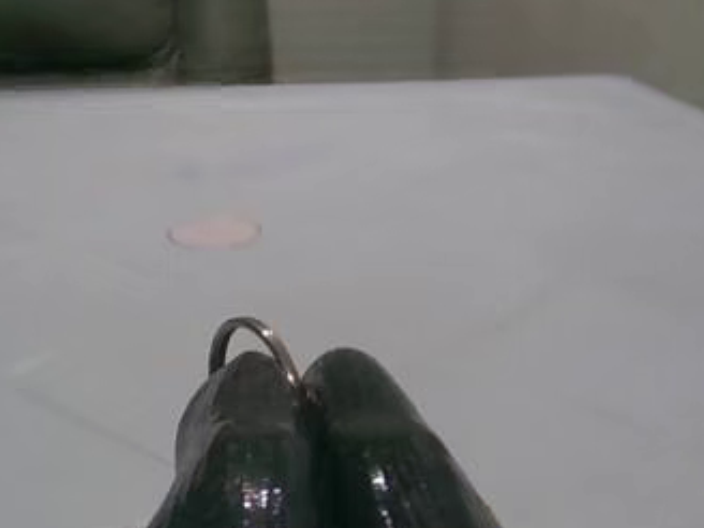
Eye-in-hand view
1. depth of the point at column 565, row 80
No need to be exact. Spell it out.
Eighty-four centimetres
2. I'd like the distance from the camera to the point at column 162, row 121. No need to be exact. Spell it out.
Eighty-three centimetres
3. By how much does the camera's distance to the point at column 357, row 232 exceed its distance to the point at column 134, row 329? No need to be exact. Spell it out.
Eleven centimetres
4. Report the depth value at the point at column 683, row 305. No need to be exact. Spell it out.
Thirty-nine centimetres
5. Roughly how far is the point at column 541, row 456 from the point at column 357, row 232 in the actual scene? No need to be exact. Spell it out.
Twenty centimetres
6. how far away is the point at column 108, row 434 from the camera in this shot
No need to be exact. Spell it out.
Twenty-eight centimetres
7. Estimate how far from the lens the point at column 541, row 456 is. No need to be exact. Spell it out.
Twenty-eight centimetres
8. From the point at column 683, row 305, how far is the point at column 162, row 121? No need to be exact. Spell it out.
Fifty-six centimetres
